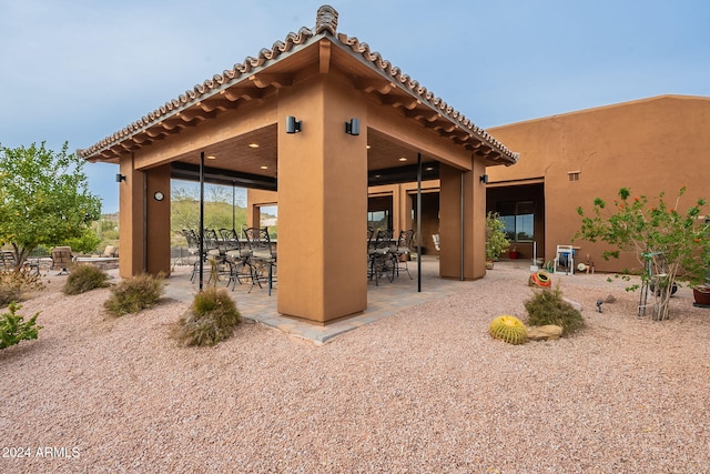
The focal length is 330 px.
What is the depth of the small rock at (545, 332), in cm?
343.7
